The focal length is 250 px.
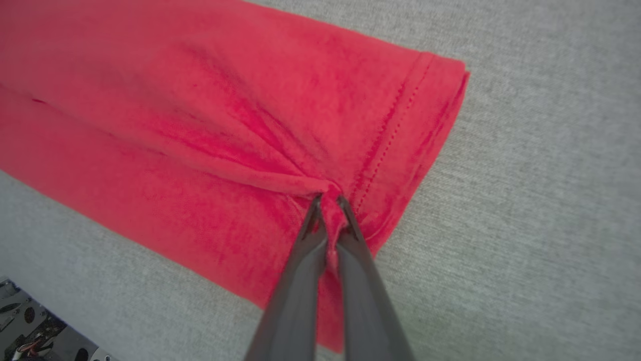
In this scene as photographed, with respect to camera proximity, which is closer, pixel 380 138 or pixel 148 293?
pixel 380 138

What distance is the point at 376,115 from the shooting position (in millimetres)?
95

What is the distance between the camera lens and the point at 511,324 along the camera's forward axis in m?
0.10

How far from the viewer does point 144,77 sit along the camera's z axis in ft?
0.39

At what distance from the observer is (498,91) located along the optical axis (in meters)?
0.11

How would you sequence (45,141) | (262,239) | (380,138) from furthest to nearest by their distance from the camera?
1. (45,141)
2. (262,239)
3. (380,138)

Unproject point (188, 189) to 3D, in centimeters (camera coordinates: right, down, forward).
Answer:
(-6.6, 0.5, 12.5)

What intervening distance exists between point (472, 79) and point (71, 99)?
21.0 cm

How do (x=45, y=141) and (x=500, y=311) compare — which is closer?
(x=500, y=311)

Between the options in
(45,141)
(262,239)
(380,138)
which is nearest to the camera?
(380,138)

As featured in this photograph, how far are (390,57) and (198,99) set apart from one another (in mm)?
86

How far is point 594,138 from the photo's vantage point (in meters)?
0.10

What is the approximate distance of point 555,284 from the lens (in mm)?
94

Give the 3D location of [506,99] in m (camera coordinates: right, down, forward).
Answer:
(0.082, -0.035, 0.105)

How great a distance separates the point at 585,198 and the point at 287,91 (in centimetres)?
13.0

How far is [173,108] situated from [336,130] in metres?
0.08

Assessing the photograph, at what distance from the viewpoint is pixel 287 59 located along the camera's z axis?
0.346 ft

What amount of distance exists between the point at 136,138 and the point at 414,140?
13.5 cm

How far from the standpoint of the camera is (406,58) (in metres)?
0.10

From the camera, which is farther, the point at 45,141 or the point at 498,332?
the point at 45,141

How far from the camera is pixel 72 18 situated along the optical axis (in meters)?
0.14

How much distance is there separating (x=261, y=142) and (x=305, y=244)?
5.2 cm

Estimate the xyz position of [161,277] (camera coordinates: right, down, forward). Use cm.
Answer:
(-8.3, 5.1, 12.8)
